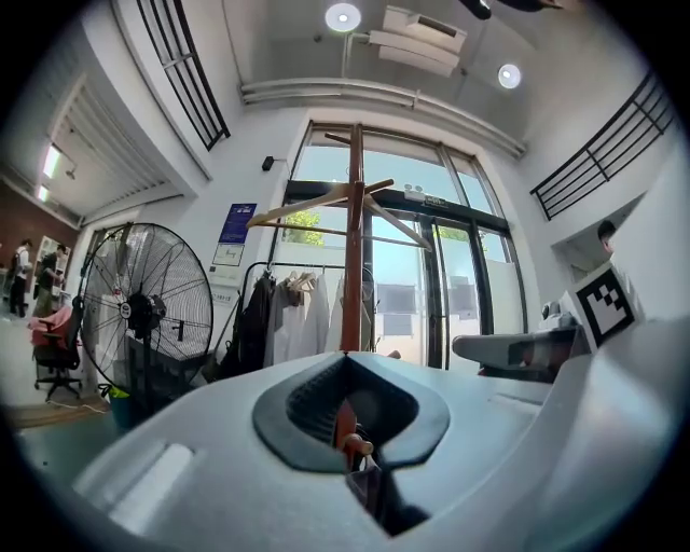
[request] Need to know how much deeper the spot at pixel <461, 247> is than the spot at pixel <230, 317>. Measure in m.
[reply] 0.80 m
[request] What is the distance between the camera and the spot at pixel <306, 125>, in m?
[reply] 2.11 m
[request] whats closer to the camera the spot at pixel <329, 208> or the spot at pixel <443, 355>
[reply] the spot at pixel <443, 355>
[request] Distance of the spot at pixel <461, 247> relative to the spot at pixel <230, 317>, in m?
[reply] 2.61 m
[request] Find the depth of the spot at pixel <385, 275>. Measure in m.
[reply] 1.63 m
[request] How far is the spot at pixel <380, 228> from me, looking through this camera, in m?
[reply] 1.79 m
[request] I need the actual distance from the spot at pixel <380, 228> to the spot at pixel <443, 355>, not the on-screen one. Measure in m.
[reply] 1.55 m
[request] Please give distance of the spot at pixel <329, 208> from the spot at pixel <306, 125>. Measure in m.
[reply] 1.78 m
